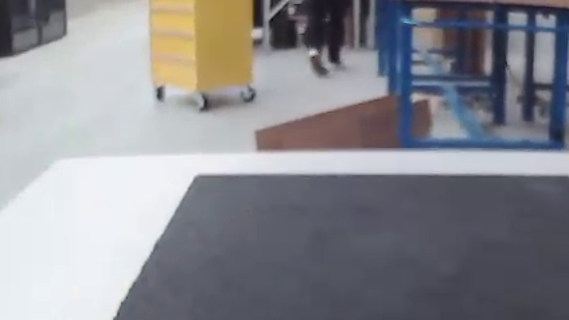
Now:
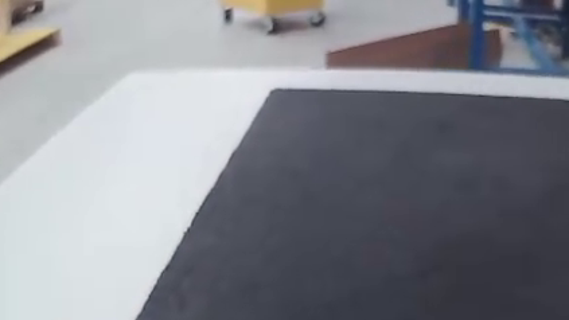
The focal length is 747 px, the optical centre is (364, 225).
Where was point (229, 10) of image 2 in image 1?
[161, 87]
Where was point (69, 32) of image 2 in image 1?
[5, 111]
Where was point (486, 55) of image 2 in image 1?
[414, 128]
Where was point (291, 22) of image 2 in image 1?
[222, 98]
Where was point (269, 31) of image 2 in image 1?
[201, 108]
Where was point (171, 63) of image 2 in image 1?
[105, 143]
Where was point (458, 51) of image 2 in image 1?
[387, 124]
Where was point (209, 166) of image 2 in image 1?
[137, 254]
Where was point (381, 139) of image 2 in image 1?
[305, 223]
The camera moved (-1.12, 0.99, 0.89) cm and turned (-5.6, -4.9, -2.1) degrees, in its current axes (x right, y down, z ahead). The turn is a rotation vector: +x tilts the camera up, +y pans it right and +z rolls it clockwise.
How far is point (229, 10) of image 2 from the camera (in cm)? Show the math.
In image 1: (161, 87)
Lens distortion: too large to triangulate
Depth by eye ≈ 535.9 cm
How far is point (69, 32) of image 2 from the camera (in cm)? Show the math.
In image 1: (5, 111)
Lens distortion: too large to triangulate
Depth by eye ≈ 521.8 cm
